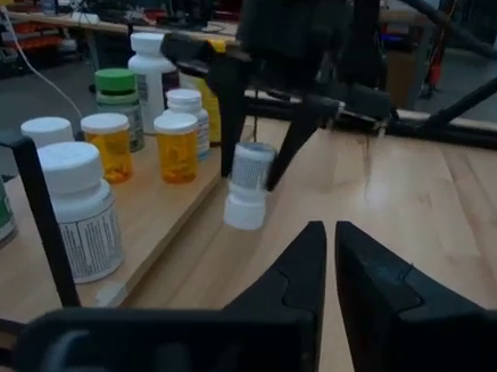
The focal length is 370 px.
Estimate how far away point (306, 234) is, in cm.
9.4
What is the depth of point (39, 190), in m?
0.179
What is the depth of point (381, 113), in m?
0.278
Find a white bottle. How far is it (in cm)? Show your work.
Pixel: (80, 192)
Endpoints: (66, 142), (104, 277)
Size in pixels = sqrt((104 - 66)^2 + (277 - 142)^2) = 140 px
Real size: about 10.2 cm
Distance = focal length * real size / size in pixels = 370 * 10.2 / 140 = 27.0 cm
